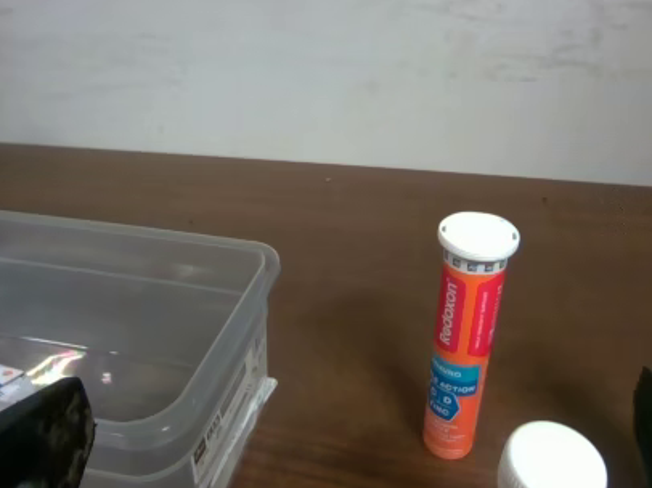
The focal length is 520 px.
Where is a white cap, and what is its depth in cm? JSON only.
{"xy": [551, 472], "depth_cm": 14.9}
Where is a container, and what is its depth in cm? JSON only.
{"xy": [480, 239], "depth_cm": 21.9}
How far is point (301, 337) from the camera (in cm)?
36.4
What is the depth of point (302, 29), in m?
0.56
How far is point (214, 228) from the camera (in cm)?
49.5
